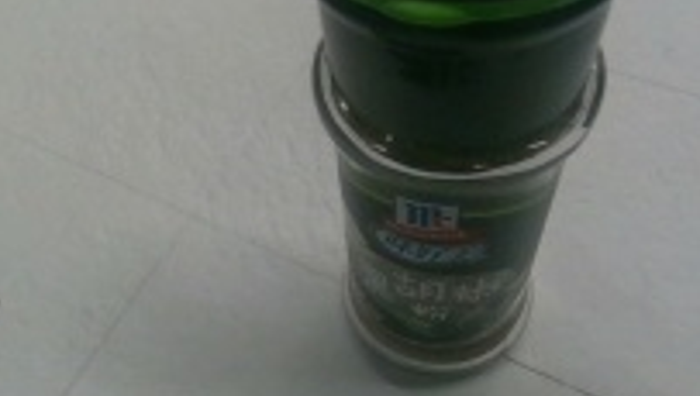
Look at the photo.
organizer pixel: no organizer in this image
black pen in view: 0
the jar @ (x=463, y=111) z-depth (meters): 0.10
